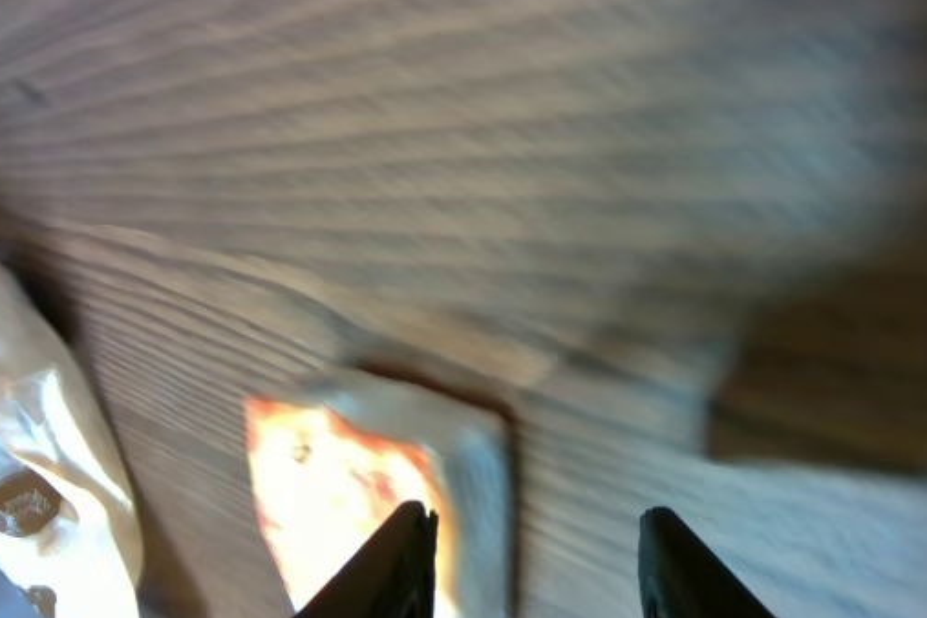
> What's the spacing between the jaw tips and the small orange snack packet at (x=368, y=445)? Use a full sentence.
The separation between the fingertips and the small orange snack packet measures 39 mm.
